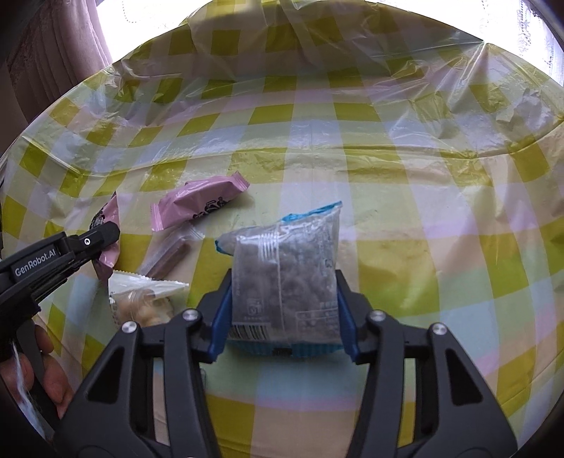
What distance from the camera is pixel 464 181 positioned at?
15.8 cm

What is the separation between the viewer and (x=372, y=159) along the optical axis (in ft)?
0.619

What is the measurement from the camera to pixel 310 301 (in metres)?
0.092

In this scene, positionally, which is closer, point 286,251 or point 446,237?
point 286,251

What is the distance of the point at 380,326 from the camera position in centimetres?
6.9

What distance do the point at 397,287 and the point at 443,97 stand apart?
0.284 metres

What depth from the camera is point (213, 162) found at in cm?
21.6

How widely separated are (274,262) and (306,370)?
0.067 meters

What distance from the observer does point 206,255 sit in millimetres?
151

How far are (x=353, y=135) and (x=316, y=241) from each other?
0.164m

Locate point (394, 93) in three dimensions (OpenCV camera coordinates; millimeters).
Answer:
(165, -190, 255)

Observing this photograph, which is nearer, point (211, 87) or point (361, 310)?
point (361, 310)

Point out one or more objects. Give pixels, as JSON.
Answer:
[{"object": "clear wrapper", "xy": [169, 255]}]

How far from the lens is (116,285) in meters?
0.105

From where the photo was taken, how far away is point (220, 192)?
16.8 cm

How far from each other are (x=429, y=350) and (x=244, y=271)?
0.290ft

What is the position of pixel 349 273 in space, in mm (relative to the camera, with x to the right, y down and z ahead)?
(41, 34, 130)

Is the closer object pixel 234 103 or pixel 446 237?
pixel 446 237
